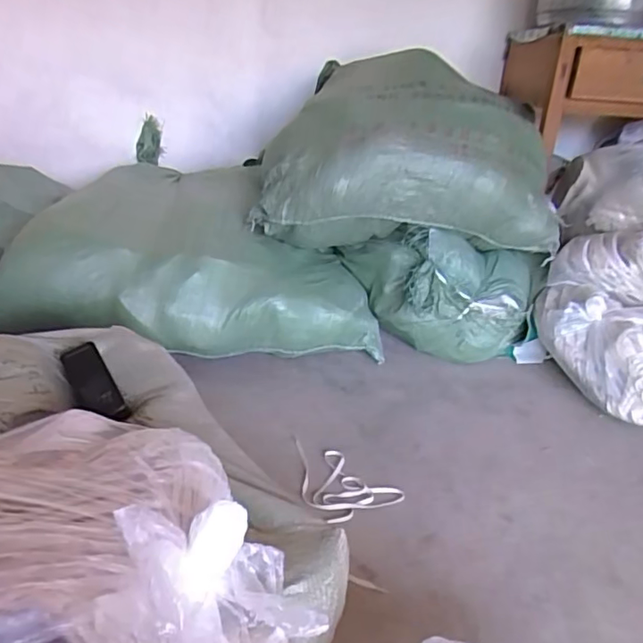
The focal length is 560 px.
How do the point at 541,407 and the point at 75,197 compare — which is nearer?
the point at 541,407

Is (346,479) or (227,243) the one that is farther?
(227,243)

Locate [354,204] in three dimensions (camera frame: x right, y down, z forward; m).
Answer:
(0.078, -0.279, 1.339)

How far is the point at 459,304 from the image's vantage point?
1378 mm

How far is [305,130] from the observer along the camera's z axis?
4.752ft

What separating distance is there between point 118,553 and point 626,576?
0.798m

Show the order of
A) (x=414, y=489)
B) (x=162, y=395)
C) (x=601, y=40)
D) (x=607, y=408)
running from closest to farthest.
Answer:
(x=162, y=395) < (x=414, y=489) < (x=607, y=408) < (x=601, y=40)

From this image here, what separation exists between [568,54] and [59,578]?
1651mm

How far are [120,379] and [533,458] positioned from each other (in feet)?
2.613

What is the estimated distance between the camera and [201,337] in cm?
129.3

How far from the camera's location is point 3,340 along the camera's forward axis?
814 millimetres

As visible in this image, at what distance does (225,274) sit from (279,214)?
20.9 cm

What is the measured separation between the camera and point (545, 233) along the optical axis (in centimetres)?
141.7

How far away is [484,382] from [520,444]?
0.224 meters

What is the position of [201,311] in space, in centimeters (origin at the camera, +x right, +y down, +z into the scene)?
(-27.6, -2.4, 128.7)

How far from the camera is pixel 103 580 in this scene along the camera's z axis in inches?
15.03

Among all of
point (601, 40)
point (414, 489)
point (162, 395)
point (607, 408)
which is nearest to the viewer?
point (162, 395)

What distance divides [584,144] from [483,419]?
4.463 feet

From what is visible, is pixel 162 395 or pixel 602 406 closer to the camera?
pixel 162 395

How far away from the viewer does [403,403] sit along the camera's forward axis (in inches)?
50.05

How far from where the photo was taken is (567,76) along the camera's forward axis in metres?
1.523

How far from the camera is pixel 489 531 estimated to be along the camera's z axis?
0.930m

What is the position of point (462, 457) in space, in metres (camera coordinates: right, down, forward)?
(0.278, 0.269, 1.107)
